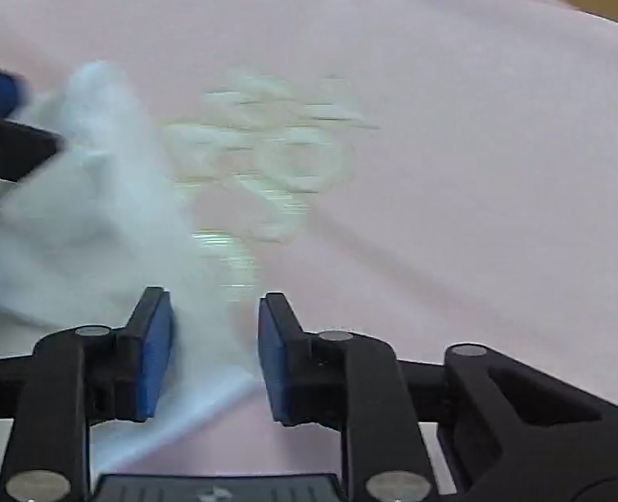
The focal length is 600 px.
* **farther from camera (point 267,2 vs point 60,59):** point 267,2
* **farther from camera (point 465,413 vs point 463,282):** point 463,282
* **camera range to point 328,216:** 20 centimeters
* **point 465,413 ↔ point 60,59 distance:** 21 centimeters
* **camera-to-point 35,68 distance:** 22 centimeters
